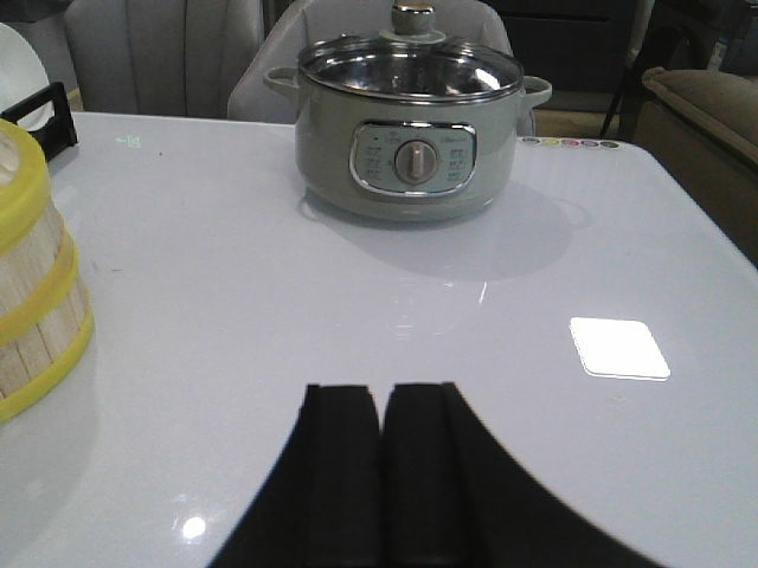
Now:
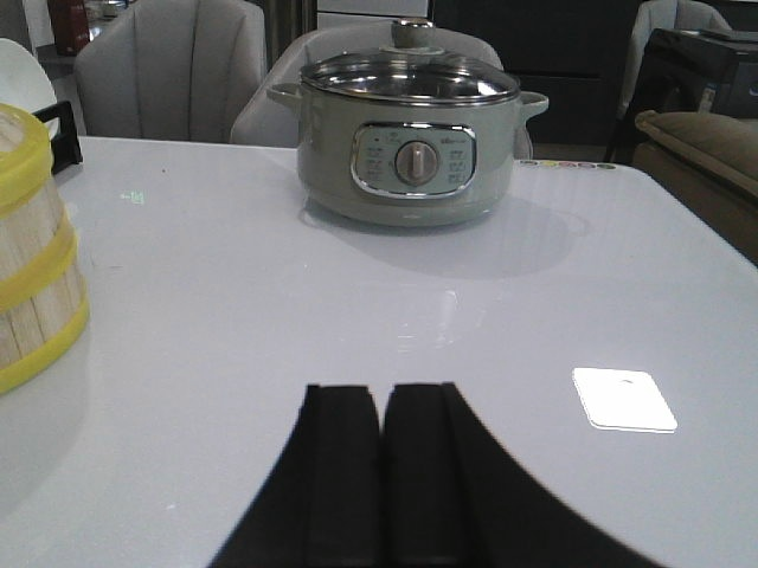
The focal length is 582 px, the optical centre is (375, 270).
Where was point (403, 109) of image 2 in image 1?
[402, 108]
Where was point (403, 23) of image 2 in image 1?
[403, 8]
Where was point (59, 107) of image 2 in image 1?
[52, 90]
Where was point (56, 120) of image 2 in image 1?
[49, 103]
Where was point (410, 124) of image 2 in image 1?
[410, 123]
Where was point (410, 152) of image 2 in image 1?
[409, 151]
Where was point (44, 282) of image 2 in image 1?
[48, 306]
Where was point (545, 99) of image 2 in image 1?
[549, 87]
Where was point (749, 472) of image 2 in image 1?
[729, 495]
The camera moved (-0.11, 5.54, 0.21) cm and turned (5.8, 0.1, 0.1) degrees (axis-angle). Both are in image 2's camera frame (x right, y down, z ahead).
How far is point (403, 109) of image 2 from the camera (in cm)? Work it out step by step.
Match in image 1: (402, 108)
Lens distortion: small
Without the rotation = (402, 108) rotated by (-5.8, -0.1, -0.1) degrees = (400, 170)
Disparity in y = 170 - 109 = 61 px
Pixels from centre = 170 - 270 = -100 px
Depth = (focal length · move down - pixels from centre · move ahead) / disparity = (582 · 5.54 - (-100) · 0.21) / 61 = (3224.28 - (-21)) / 61 = 3245.28 / 61 = 53.2 cm
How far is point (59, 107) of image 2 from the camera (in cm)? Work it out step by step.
Match in image 1: (52, 90)
Lens distortion: small
Without the rotation = (52, 90) rotated by (-5.8, -0.1, -0.1) degrees = (59, 153)
Disparity in y = 153 - 107 = 46 px
Pixels from centre = 153 - 270 = -117 px
Depth = (focal length · move down - pixels from centre · move ahead) / disparity = (582 · 5.54 - (-117) · 0.21) / 46 = (3224.28 - (-24.57)) / 46 = 3248.85 / 46 = 70.6 cm
